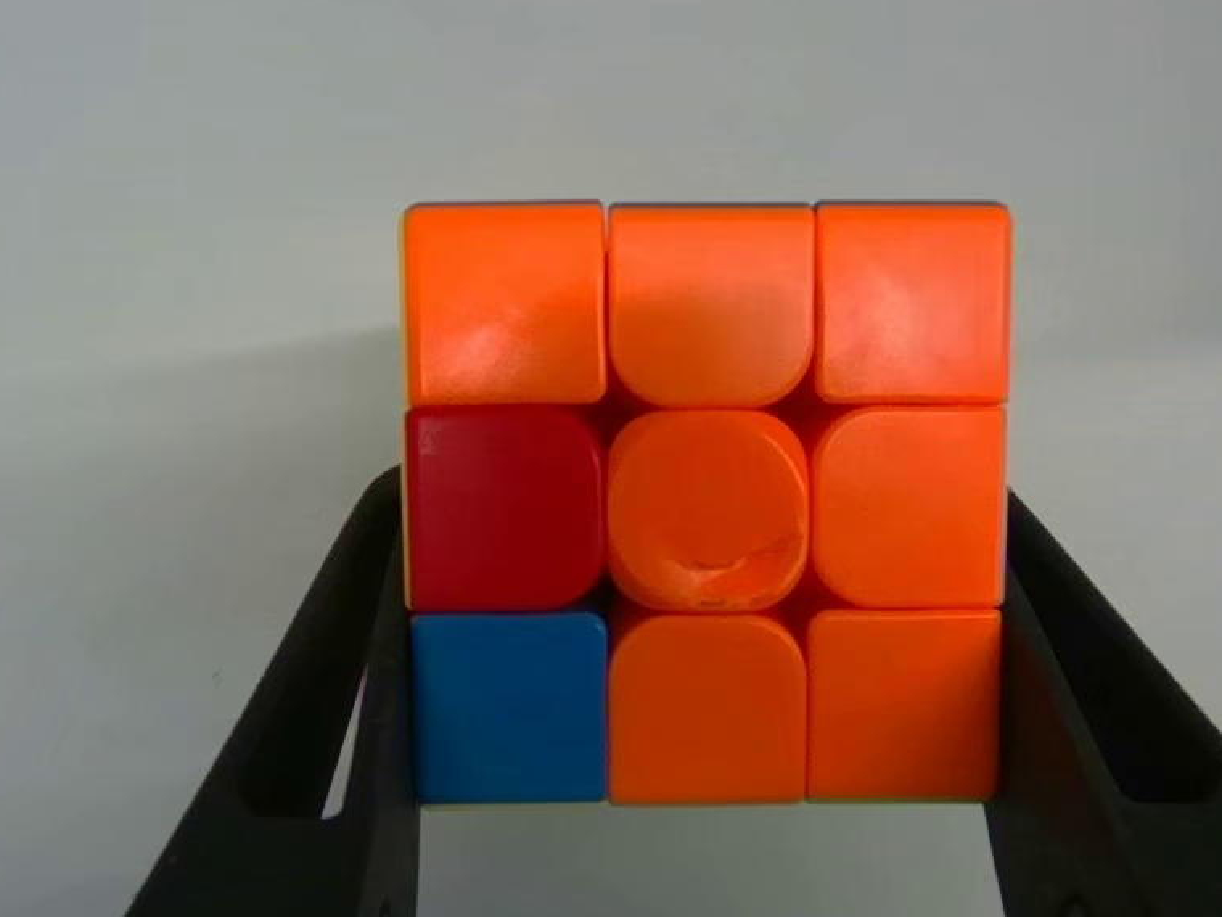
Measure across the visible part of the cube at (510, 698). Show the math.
Actual size ≈ 1.9 cm
Edges: (509, 614), (512, 801)
Size in the image = √((512 - 509)² + (801 - 614)²) = 187 px
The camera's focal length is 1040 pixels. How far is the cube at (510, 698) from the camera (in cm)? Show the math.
Distance from the camera = focal length × actual size / size in the image = 1040 × 1.9 / 187 = 10.6 cm
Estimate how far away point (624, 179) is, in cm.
16.9
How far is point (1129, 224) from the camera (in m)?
0.171
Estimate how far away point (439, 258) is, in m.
0.100
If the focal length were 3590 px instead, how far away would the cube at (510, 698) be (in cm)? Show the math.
Distance from the camera = focal length × actual size / size in the image = 3590 × 1.9 / 187 = 36.5 cm
